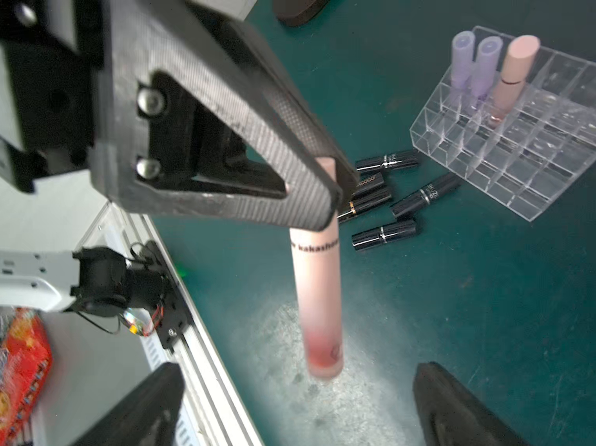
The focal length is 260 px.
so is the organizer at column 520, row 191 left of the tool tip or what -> no
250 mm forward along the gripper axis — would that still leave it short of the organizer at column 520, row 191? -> no
